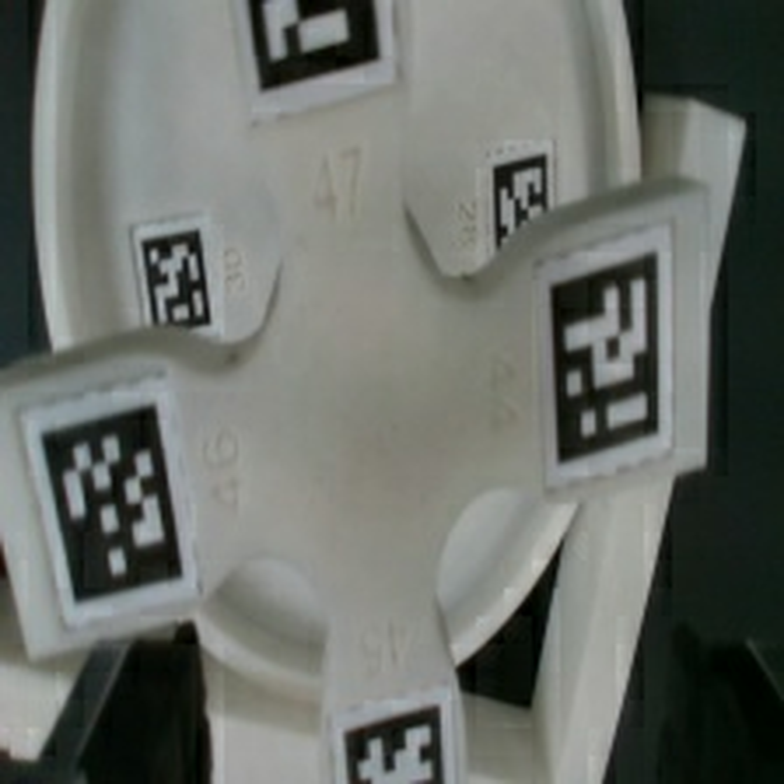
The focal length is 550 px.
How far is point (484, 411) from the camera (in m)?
0.100
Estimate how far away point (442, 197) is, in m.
0.200
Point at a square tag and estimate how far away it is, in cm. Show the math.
Pixel: (607, 313)
Edge pixels: (544, 357), (670, 357)
Size in pixels = 670 - 544 = 126 px
Actual size: about 2.4 cm
Depth = focal length * actual size / size in pixels = 550 * 2.4 / 126 = 10.5 cm
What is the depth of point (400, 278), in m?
0.094
